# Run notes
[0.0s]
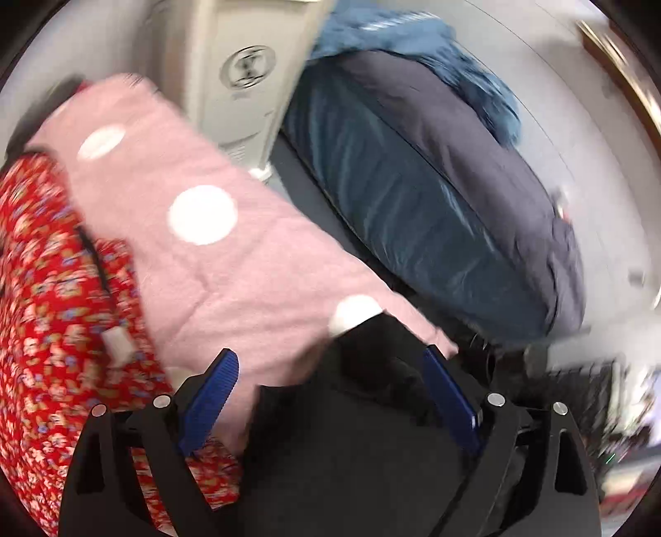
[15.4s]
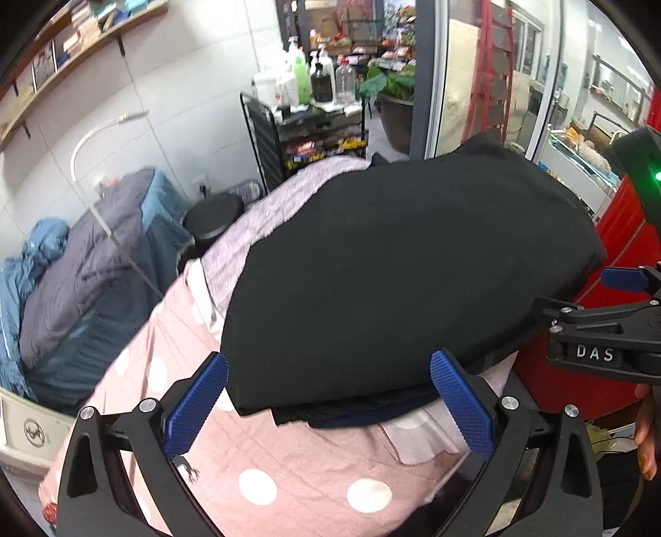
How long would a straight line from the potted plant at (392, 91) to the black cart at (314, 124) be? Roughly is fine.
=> 147cm.
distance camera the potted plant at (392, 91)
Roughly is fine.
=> 154cm.
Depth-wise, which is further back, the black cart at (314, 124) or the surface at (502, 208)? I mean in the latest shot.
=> The black cart at (314, 124).
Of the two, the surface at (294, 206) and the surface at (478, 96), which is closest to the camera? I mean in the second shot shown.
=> The surface at (294, 206).
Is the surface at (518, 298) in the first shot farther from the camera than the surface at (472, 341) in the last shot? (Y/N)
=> Y.
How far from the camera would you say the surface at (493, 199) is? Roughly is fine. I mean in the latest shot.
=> 21cm.
